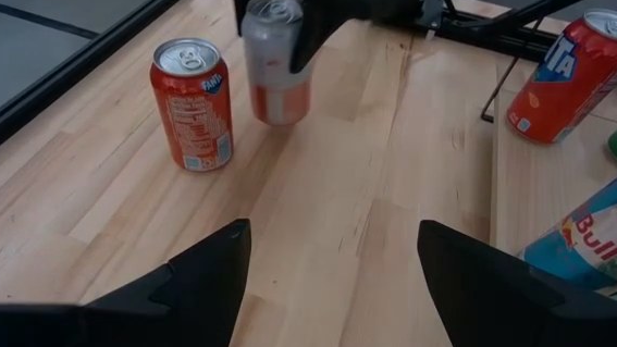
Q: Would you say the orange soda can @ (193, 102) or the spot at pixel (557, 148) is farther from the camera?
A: Out of the orange soda can @ (193, 102) and the spot at pixel (557, 148), the one further from the camera is the spot at pixel (557, 148).
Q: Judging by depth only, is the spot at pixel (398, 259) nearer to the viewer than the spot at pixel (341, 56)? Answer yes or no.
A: Yes.
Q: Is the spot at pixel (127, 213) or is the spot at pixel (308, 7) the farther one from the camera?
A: Of the pair the spot at pixel (127, 213) and the spot at pixel (308, 7), the one farther out is the spot at pixel (127, 213).
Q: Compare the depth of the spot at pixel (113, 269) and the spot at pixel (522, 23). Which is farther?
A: For the spot at pixel (113, 269) versus the spot at pixel (522, 23), the deeper object is the spot at pixel (522, 23).
